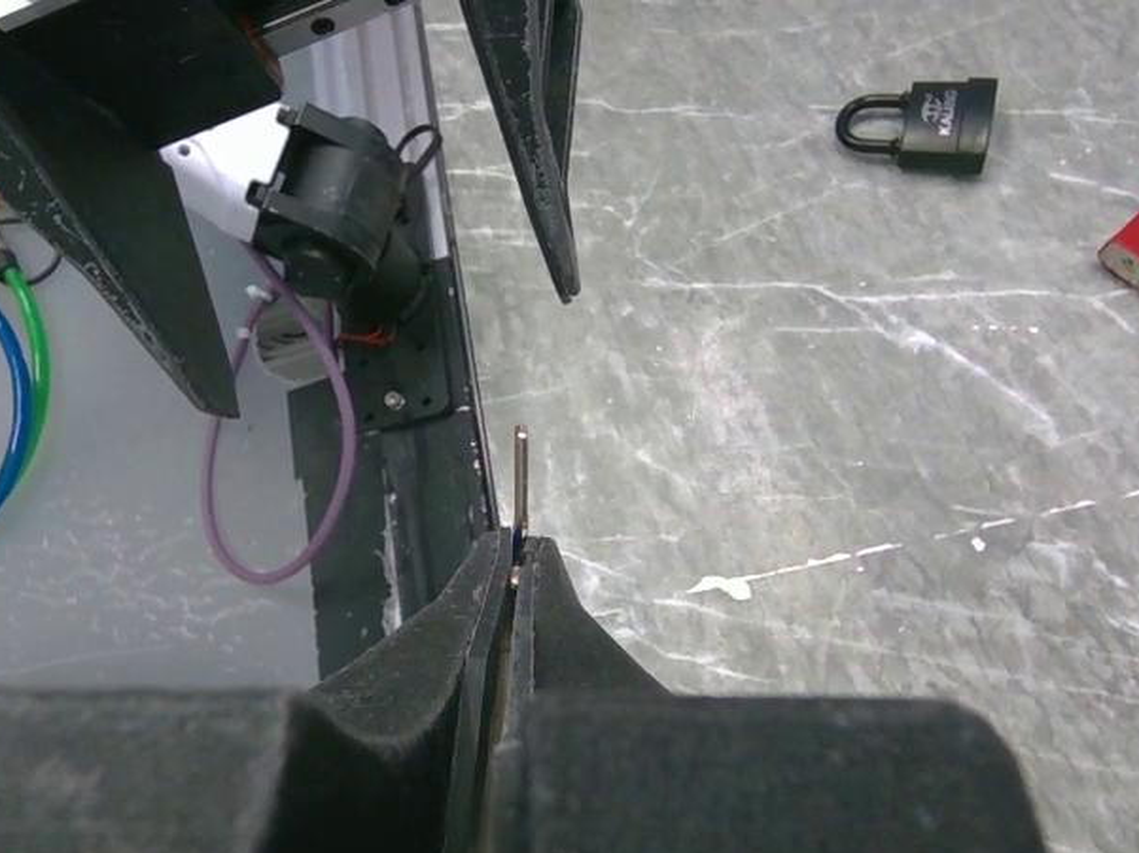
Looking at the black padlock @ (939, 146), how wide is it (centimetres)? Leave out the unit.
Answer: 5.1
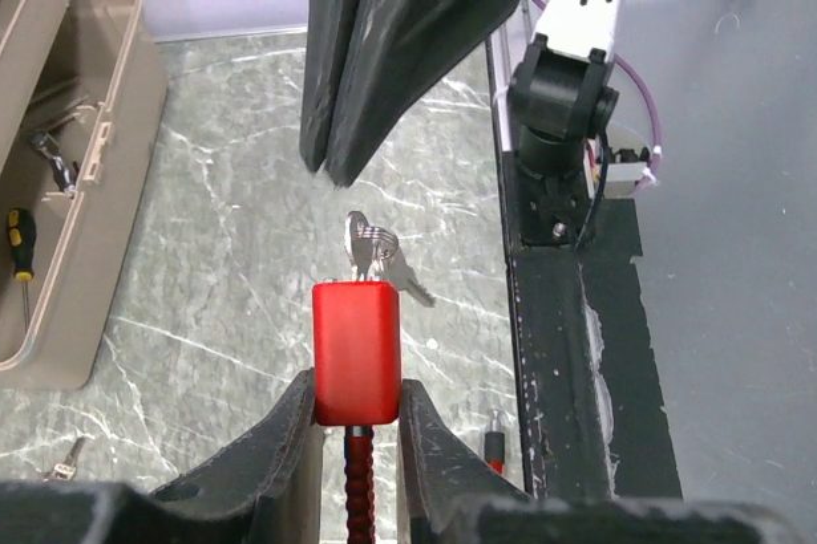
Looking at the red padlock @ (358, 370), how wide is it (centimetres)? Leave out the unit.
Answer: 1.8
